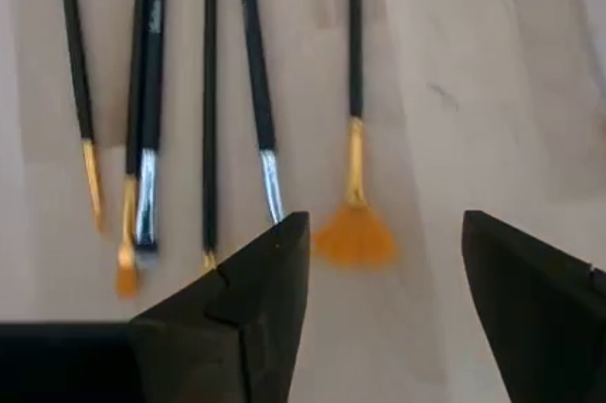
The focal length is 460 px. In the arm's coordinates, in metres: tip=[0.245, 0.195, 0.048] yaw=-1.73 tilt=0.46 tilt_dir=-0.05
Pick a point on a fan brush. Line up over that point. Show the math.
Fan brush: at (353, 231)
Going straight down, the gripper lands at: (378, 219)
Error right in the image ≈ -0.009 m
Error up in the image ≈ -0.005 m
Image right, in the arm's axes = (cos(yaw), sin(yaw)) = (cos(-1.73), sin(-1.73)) = (-0.159, -0.987)
Image up, in the arm's axes = (-sin(yaw), cos(yaw)) = (0.987, -0.159)
Move = error right × image right + error up × image up = -0.009 × (-0.159, -0.987) + (-0.005) × (0.987, -0.159) = (-0.004, 0.010) m
New position = tip + move = (0.245, 0.195) + (-0.004, 0.010) = (0.241, 0.205) m
Distance to move = √((-0.004)² + 0.010²) = 0.011 m
Already lined up (within 0.02 m)? 0.011 < 0.02, so yes
